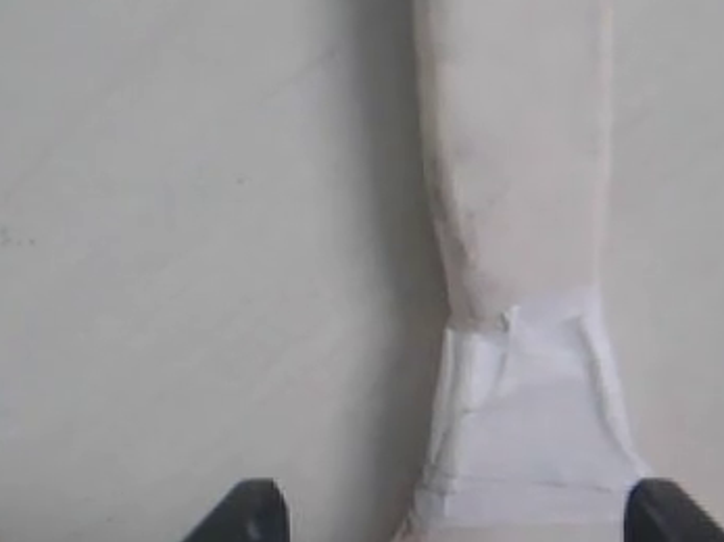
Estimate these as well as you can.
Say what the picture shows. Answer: A close view of a pale, handle-like object with a white wrapped section, lying on a light grey surface between two dark gripper tips.
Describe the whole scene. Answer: A long, pale object with white tape or a similar wrapping around its flared lower part lies on a plain, light grey surface. The surface has a few small dark specks, and a soft shadow falls along the object's left side. Two dark gripper fingertips show at the bottom edge of the photo.
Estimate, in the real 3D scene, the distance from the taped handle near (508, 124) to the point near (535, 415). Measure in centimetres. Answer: roughly 4.1 cm
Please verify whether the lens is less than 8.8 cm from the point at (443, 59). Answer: no
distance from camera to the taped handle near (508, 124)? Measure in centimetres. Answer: Roughly 13.3 cm from the viewpoint.
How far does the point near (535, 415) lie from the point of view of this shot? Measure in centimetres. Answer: It's roughly 14.3 cm from the lens.
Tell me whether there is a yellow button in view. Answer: No, there isn't one.
